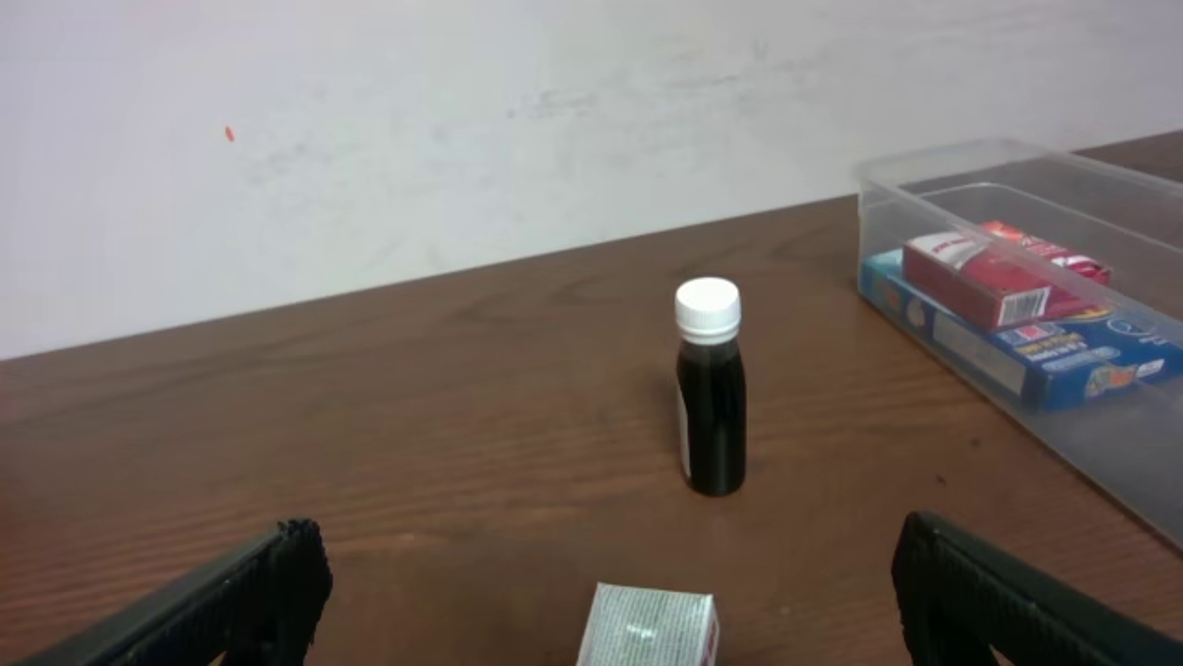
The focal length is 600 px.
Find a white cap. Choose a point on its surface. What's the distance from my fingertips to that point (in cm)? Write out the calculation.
Where the fingertips would meet: pixel (590, 546), depth ≈ 9.5 cm
White cap: pixel (707, 309), depth ≈ 27.2 cm
Ahead = object depth - fingertip depth = 27.2 - 9.5 = 17.7 cm
Right of the fingertips ≈ 5.1 cm
Down from the fingertips ≈ -4.5 cm
Straight-line distance = √(ahead² + right² + down²) = √(17.7² + 5.1² + (-4.5)²) = 19.0 cm
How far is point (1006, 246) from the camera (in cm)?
30.3
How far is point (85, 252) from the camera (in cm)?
55.3
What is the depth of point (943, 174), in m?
0.440
